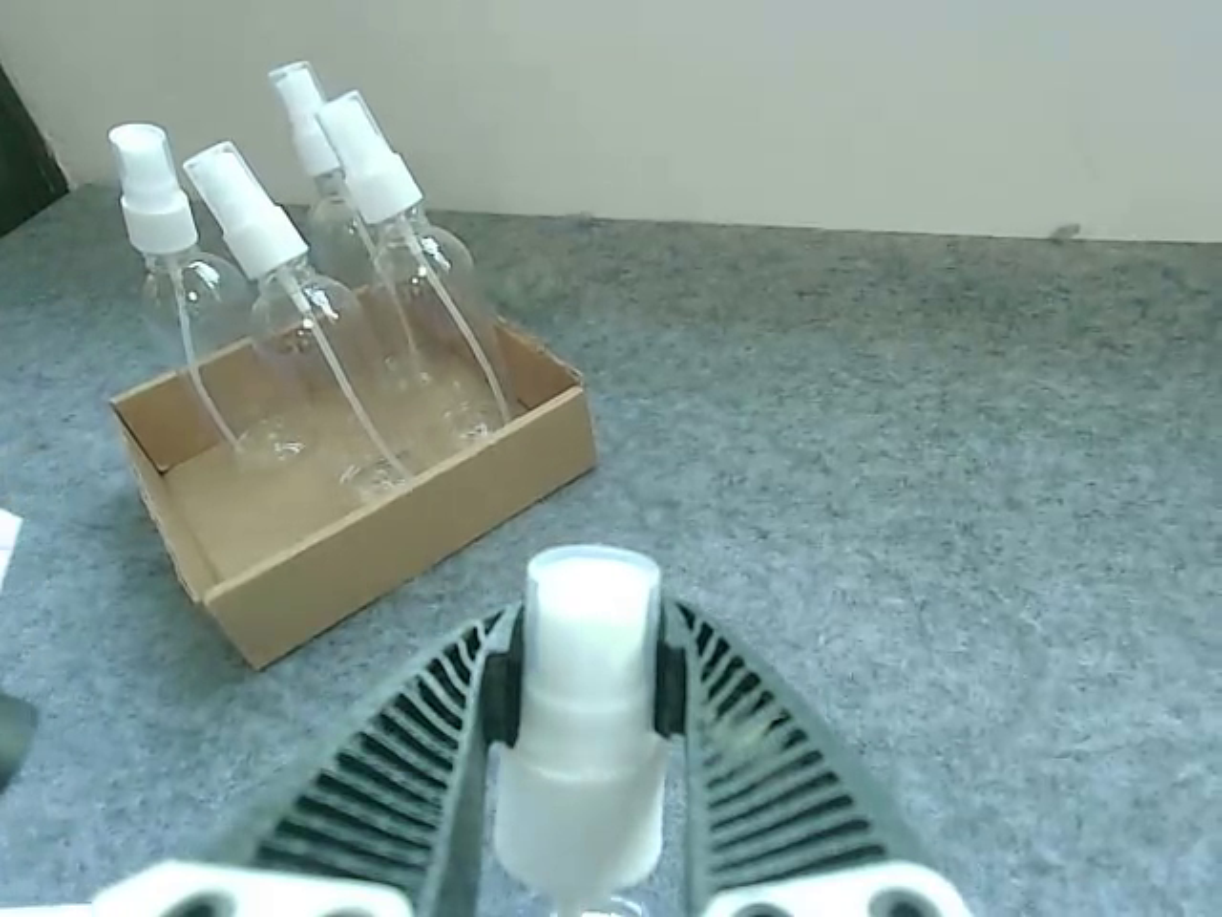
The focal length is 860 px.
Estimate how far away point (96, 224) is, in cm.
62.7
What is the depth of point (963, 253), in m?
0.432
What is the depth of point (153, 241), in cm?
31.3
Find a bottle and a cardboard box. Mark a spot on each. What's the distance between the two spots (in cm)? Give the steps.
Bottle: pixel (312, 323), depth ≈ 30.4 cm
Cardboard box: pixel (281, 574), depth ≈ 28.4 cm
Difference in the image plane ≈ 8.6 cm
Depth difference = 30.4 − 28.4 = 2.0 cm
Straight-line distance = √(difference in the image plane² + depth difference²) = √(8.6² + 2.0²) = 8.8 cm
